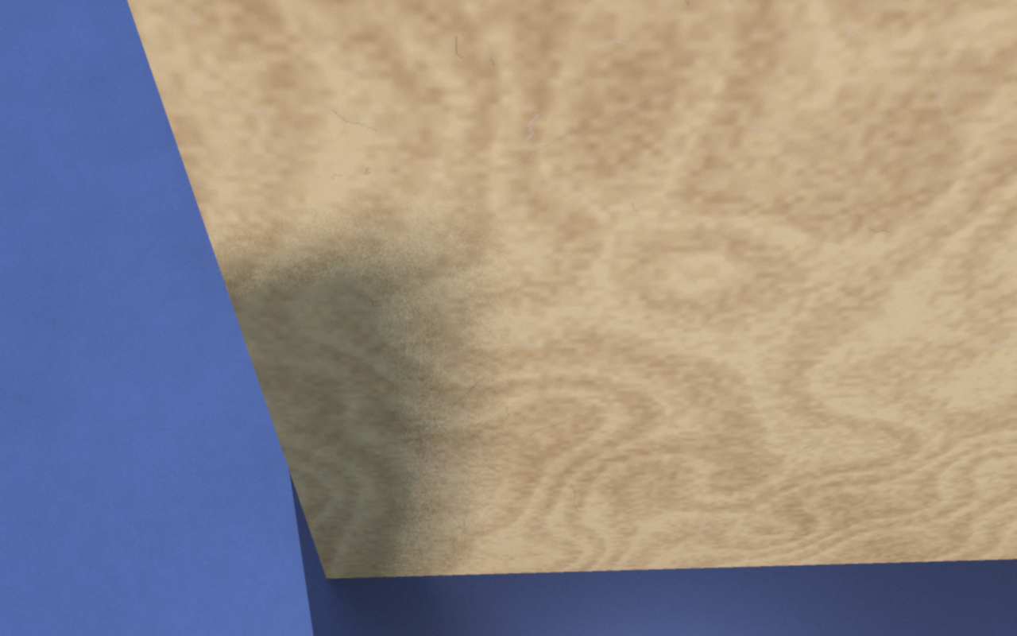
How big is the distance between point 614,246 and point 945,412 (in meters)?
0.07

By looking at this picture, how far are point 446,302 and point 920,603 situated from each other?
14.1 centimetres

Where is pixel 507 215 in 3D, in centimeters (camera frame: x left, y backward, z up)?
(0.0, -12.1, 1.2)

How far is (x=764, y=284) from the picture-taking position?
135mm

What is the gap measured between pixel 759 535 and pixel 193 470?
0.396ft

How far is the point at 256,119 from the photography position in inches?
4.20

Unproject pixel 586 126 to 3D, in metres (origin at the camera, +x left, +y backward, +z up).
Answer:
(-0.008, -0.109, 0.020)

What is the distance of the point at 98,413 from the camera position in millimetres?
241

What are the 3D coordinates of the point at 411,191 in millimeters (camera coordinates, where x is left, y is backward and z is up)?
(11, -117, 14)

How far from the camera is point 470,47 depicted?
0.10 meters

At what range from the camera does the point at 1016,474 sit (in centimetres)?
18.9

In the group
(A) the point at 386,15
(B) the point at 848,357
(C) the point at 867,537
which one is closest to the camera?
(A) the point at 386,15

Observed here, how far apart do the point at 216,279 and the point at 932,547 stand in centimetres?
17.2

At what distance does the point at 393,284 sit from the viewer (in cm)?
13.2

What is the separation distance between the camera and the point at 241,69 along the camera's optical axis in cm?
10.1

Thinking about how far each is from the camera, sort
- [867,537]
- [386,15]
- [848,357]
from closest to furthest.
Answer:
[386,15]
[848,357]
[867,537]

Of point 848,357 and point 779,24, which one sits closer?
point 779,24

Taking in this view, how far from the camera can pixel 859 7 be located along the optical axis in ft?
0.32

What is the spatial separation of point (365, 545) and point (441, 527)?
0.02m

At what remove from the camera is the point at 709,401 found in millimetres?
162

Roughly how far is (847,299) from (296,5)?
81mm

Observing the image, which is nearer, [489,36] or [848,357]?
[489,36]
